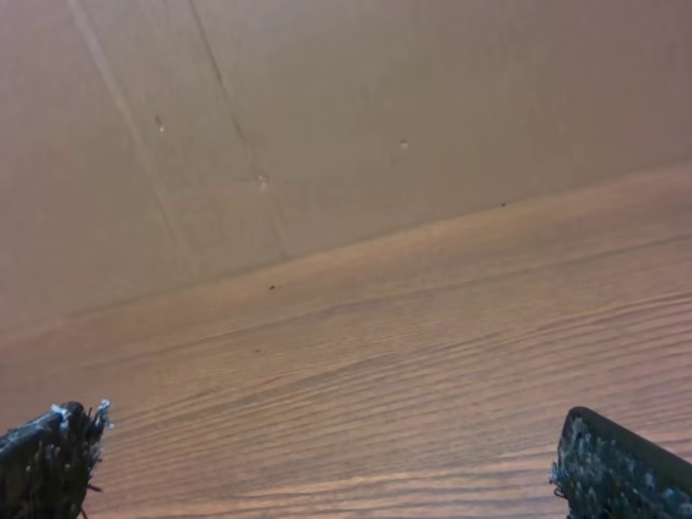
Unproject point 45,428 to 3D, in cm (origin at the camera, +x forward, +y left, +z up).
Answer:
(7.6, 5.0, -2.8)

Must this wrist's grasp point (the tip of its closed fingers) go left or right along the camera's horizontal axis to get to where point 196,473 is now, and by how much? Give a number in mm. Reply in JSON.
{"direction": "left", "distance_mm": 112}

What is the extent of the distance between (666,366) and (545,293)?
0.398ft

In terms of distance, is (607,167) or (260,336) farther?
(607,167)

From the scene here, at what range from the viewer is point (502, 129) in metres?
0.57

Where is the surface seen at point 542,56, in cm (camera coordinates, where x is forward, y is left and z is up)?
(53.5, -22.4, 23.1)

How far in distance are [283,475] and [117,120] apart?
499 mm

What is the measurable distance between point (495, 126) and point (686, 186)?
214mm

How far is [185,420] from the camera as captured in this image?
1.361ft

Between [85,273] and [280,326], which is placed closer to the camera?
[280,326]

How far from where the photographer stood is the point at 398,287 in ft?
1.67

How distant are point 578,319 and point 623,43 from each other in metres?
0.35

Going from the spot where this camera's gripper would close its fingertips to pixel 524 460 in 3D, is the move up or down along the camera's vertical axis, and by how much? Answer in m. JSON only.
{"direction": "down", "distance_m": 0.087}

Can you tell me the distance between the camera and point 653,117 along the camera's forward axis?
55.4 centimetres

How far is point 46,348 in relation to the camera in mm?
653

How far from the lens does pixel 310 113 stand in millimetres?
579

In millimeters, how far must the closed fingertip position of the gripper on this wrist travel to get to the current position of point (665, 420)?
273

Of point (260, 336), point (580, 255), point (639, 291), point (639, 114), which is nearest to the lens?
point (639, 291)

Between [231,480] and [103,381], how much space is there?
266 mm

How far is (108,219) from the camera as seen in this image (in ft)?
2.17

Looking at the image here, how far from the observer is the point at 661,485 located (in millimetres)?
68

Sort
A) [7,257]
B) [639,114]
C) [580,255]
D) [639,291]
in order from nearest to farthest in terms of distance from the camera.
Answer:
[639,291] < [580,255] < [639,114] < [7,257]

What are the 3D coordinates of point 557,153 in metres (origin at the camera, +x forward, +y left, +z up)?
(0.579, -0.260, 0.131)

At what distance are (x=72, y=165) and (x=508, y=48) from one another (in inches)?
22.78

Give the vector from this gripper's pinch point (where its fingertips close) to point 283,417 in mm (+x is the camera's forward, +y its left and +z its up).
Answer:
(286, 49, -94)

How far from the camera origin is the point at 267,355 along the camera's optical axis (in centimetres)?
46.7

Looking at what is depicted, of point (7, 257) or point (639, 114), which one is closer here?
point (639, 114)
